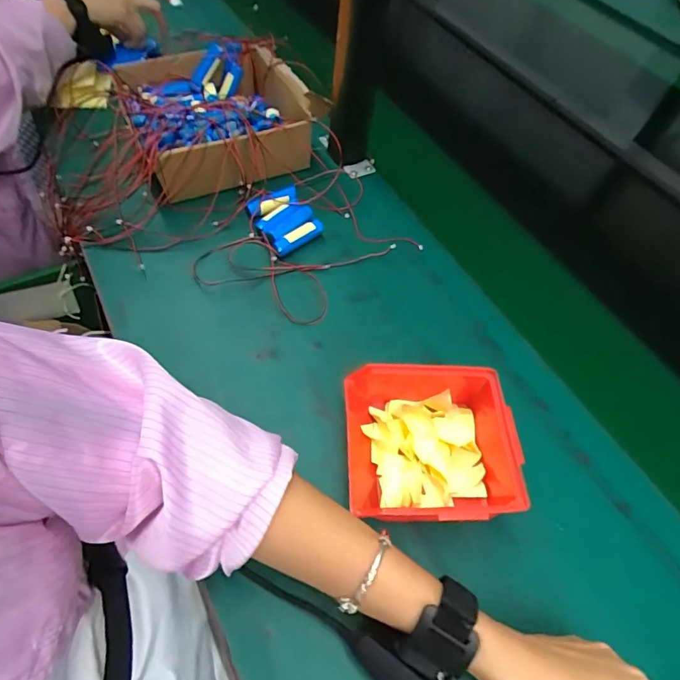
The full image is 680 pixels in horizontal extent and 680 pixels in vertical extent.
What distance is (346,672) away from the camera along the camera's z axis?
326mm

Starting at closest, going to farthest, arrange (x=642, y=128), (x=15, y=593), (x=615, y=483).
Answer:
(x=15, y=593) → (x=615, y=483) → (x=642, y=128)

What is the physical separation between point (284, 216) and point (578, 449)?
1.333 ft

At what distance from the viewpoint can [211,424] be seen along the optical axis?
28.1cm

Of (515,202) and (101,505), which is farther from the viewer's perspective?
(515,202)

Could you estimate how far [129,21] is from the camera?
63.5 cm

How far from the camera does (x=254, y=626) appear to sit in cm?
33.1

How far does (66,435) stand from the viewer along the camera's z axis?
216 mm

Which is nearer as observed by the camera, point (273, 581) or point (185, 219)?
point (273, 581)

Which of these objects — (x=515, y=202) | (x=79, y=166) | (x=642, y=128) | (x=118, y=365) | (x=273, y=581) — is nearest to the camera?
(x=118, y=365)

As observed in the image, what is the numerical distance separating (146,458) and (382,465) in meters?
0.21

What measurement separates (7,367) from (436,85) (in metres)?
1.09

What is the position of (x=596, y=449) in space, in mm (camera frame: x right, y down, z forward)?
(246, 105, 427)

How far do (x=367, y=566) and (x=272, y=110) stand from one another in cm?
55.5

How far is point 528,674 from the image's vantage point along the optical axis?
0.828 ft

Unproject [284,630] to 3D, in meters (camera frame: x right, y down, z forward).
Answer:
(-0.042, 0.218, 0.333)

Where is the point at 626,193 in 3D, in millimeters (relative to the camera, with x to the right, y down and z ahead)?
(817, -418, 1263)

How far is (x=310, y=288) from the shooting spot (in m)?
0.50

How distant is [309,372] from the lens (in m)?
0.45

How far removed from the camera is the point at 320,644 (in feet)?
1.09

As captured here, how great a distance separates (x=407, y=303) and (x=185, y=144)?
309mm

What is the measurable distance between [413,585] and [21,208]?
755 millimetres

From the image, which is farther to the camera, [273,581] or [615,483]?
[615,483]
